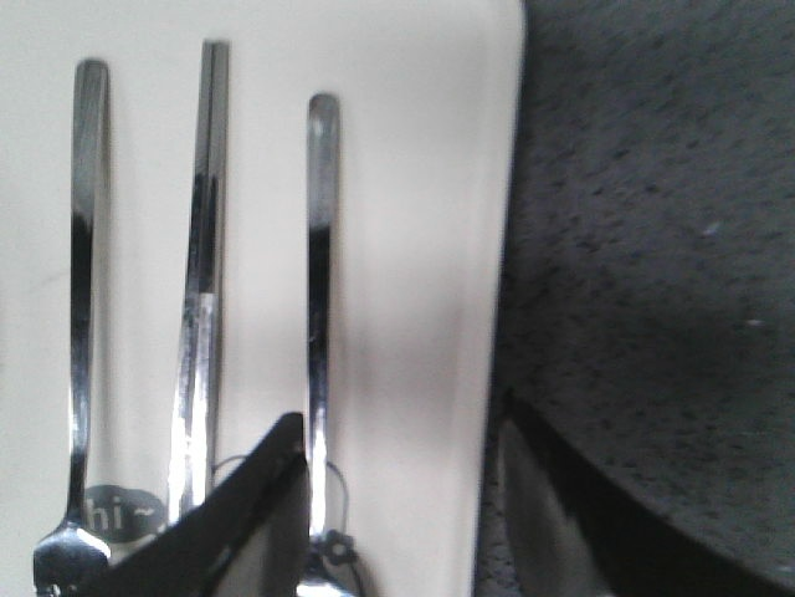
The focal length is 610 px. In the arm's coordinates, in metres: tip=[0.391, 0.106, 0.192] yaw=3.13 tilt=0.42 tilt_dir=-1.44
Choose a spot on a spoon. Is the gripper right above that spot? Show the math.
Spoon: pixel (70, 556)
Where the gripper would land: (421, 399)
Error right in the picture ≈ -0.105 m
Error up in the picture ≈ -0.043 m
Picture right, in the arm's axes = (cos(yaw), sin(yaw)) = (cos(3.13), sin(3.13)) = (-1.000, 0.012)
Picture up, in the arm's axes = (-sin(yaw), cos(yaw)) = (-0.012, -1.000)
Move = error right × picture right + error up × picture up = -0.105 × (-1.000, 0.012) + (-0.043) × (-0.012, -1.000) = (0.106, 0.042) m
Goal = tip + move = (0.391, 0.106) + (0.106, 0.042) = (0.497, 0.148) m
Distance to move = √(0.106² + 0.042²) = 0.114 m
Lined up (within 0.02 m)? 0.114 ≥ 0.02, so no
